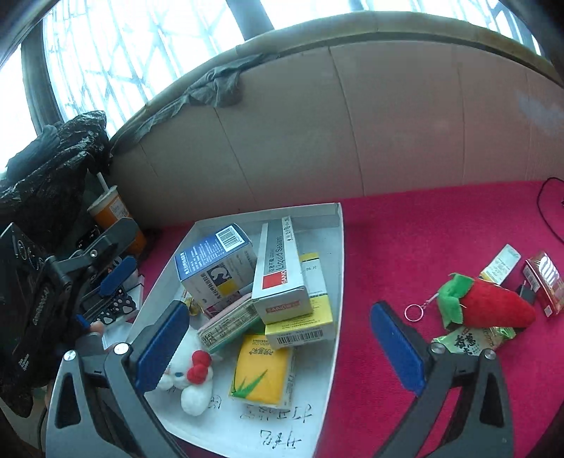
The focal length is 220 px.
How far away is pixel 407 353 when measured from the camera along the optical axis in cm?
6.5

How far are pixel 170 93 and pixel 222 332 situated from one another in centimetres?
39.8

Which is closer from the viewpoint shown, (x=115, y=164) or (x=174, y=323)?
(x=174, y=323)

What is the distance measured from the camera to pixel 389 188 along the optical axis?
328 millimetres

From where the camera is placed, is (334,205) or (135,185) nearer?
(334,205)

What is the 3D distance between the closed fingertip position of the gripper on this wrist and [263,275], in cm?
6.0

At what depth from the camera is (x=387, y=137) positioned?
0.274 metres

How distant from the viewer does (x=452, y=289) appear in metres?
0.137

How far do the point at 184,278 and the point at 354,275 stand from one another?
187 mm

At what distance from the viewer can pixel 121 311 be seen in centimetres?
28.6

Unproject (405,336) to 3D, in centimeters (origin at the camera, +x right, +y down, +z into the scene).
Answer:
(5.1, 3.9, 7.1)

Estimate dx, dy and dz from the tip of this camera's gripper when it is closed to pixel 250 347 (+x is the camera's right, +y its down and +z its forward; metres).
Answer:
(-0.028, 0.064, 0.053)

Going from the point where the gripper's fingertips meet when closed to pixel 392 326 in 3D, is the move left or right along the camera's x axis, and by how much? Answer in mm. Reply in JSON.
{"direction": "right", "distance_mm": 48}

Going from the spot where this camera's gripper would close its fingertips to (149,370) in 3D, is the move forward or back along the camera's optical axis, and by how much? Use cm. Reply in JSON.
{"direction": "back", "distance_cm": 6.8}

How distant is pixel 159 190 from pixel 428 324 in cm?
53.6

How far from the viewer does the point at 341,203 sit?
1.159ft

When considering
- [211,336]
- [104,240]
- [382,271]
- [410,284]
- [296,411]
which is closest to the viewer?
[104,240]

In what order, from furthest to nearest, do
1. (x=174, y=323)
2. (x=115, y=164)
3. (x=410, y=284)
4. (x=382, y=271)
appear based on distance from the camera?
(x=115, y=164) > (x=382, y=271) > (x=410, y=284) > (x=174, y=323)

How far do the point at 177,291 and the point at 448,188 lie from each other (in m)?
0.489

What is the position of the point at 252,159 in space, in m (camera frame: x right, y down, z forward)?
(-0.046, -0.135, 0.348)

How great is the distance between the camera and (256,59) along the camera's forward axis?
0.792 feet

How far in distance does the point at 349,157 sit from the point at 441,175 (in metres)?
0.169

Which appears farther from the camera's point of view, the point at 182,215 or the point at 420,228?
the point at 182,215

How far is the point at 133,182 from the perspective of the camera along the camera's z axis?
0.432m

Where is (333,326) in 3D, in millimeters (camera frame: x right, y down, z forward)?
(42, 68, 155)

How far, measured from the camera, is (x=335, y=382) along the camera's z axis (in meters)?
0.160

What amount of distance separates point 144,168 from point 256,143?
27.2 cm
